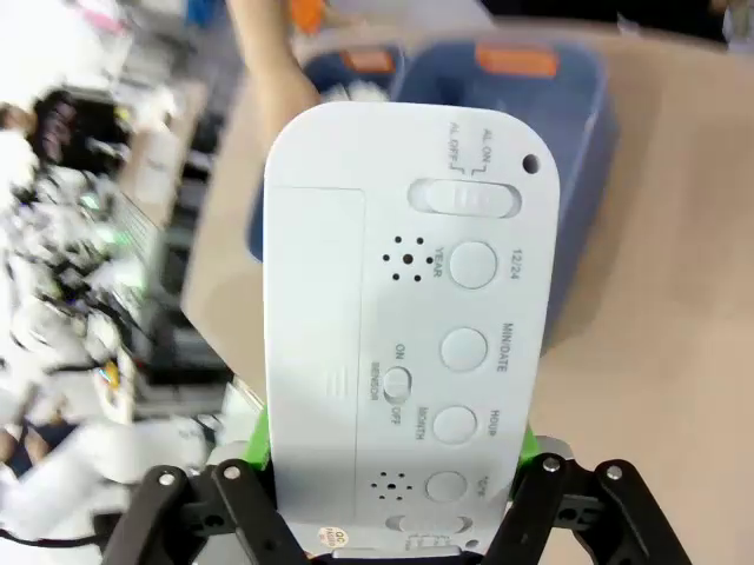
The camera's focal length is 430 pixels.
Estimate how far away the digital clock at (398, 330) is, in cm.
10.3
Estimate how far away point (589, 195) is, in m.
0.304
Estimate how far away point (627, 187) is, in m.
0.322
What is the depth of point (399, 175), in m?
0.089
